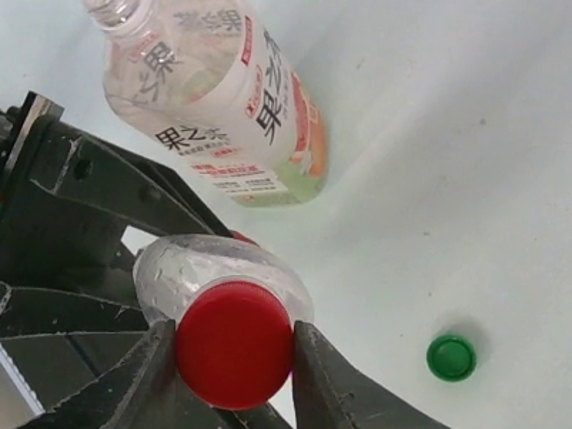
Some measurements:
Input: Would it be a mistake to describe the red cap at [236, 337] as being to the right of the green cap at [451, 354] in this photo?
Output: yes
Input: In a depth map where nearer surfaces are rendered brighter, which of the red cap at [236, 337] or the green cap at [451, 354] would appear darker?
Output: the green cap
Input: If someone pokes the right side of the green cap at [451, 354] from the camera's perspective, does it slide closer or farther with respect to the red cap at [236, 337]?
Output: closer
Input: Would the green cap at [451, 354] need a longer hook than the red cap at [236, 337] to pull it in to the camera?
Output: yes
